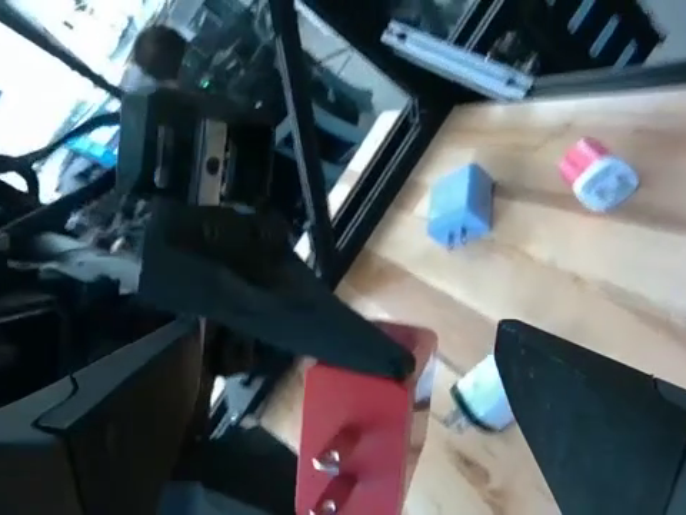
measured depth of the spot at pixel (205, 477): 141 mm
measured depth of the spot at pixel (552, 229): 319 mm
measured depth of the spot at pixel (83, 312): 142 mm
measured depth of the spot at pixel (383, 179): 530 mm
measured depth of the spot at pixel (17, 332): 132 mm
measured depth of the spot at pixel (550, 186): 342 mm
